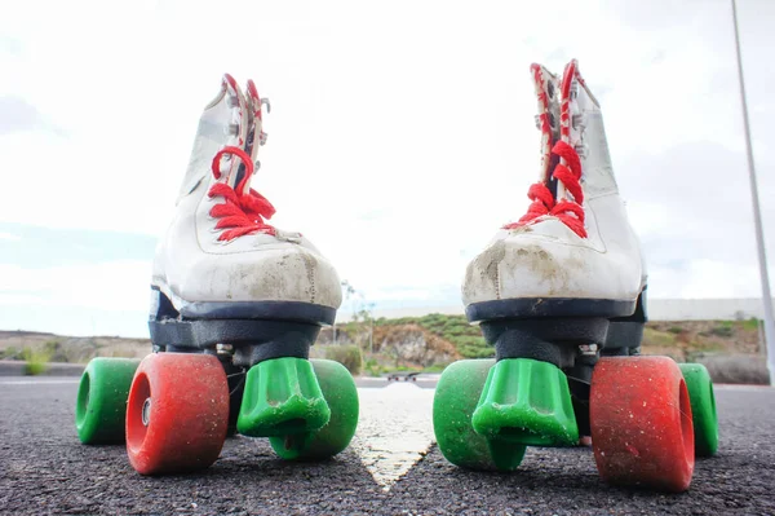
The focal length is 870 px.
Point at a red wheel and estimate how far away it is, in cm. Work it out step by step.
Pixel: (642, 423)
Edge pixels: (624, 357), (659, 489)
Size in the image = √((659 − 624)² + (489 − 357)²) = 137 px
Actual size ≈ 7.0 cm
Depth = focal length × actual size ÷ size in the image = 870 × 7.0 ÷ 137 = 44.5 cm
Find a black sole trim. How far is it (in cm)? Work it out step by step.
Pixel: (246, 311)
Edge pixels: (158, 307), (335, 313)
Size in the image = √((335 − 158)² + (313 − 307)²) = 177 px
Actual size ≈ 10.4 cm
Depth = focal length × actual size ÷ size in the image = 870 × 10.4 ÷ 177 = 51.1 cm
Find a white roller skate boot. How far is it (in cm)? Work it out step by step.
Pixel: (249, 290)
Edge pixels: (206, 109), (299, 455)
Size in the image = √((299 − 206)² + (455 − 109)²) = 358 px
Actual size ≈ 21.8 cm
Depth = focal length × actual size ÷ size in the image = 870 × 21.8 ÷ 358 = 53.0 cm
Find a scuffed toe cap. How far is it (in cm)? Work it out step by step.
Pixel: (548, 270)
Edge pixels: (466, 269), (640, 273)
Size in the image = √((640 − 466)² + (273 − 269)²) = 174 px
Actual size ≈ 9.4 cm
Depth = focal length × actual size ÷ size in the image = 870 × 9.4 ÷ 174 = 47.0 cm
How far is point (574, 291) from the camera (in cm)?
46.5
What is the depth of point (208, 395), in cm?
48.7
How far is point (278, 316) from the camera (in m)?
0.503
